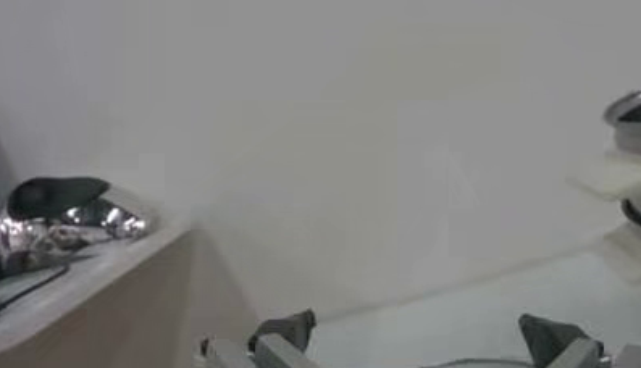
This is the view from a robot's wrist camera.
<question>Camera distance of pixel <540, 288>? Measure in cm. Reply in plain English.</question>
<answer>The depth of pixel <540, 288> is 62.3 centimeters.</answer>
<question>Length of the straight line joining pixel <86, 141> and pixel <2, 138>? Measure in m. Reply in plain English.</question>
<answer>From pixel <86, 141> to pixel <2, 138> it is 0.119 meters.</answer>
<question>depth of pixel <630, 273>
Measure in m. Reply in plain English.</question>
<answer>In camera coordinates, pixel <630, 273> has a depth of 0.316 meters.</answer>
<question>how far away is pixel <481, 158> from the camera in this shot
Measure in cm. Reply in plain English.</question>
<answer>Along the camera's viewing axis, pixel <481, 158> is 67.8 centimeters out.</answer>
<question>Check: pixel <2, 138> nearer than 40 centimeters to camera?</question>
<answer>nope</answer>
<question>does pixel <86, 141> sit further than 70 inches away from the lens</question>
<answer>nope</answer>
